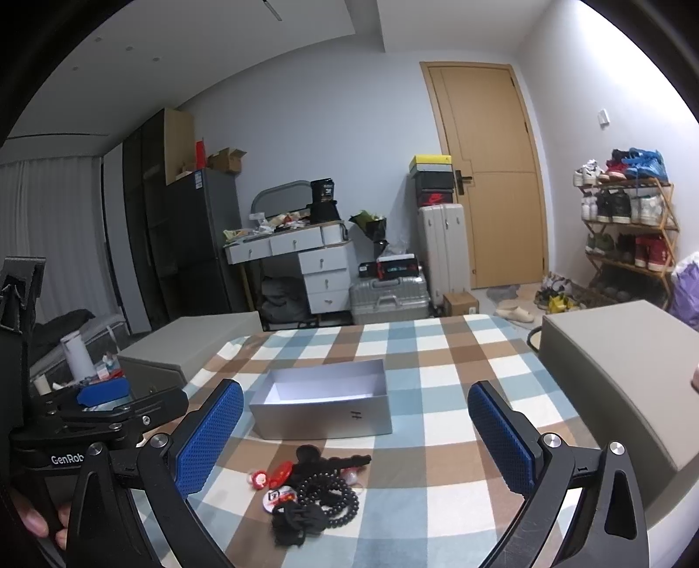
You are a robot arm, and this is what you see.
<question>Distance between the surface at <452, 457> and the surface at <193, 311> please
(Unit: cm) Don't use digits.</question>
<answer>Two hundred fifty centimetres</answer>
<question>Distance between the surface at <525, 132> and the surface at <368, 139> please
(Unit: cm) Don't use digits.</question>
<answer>One hundred forty-five centimetres</answer>
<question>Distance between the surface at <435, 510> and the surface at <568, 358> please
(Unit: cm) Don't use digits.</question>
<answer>Thirty-three centimetres</answer>
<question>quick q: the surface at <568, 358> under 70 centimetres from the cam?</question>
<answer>Yes</answer>
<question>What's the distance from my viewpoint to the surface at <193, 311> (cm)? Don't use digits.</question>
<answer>Two hundred sixteen centimetres</answer>
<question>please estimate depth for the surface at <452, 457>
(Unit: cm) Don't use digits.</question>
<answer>Twenty-six centimetres</answer>
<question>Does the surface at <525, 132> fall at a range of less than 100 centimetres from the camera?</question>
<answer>No</answer>
